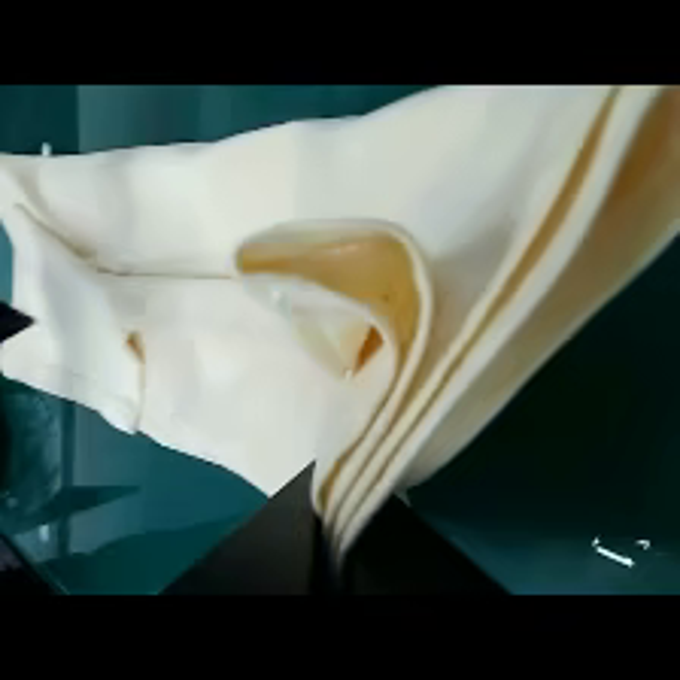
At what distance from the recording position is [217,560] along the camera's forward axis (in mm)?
115

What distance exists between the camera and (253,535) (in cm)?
12.3

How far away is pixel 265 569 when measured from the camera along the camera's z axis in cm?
11.1
